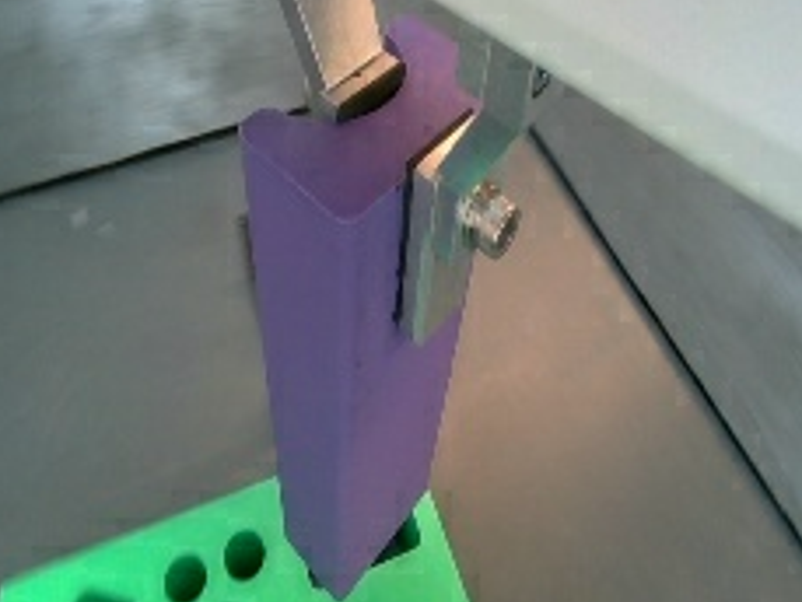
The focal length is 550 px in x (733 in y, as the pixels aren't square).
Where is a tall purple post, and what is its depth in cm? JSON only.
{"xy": [355, 407], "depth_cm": 15.0}
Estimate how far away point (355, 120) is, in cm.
12.6
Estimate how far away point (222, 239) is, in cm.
46.6
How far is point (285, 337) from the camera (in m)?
0.151
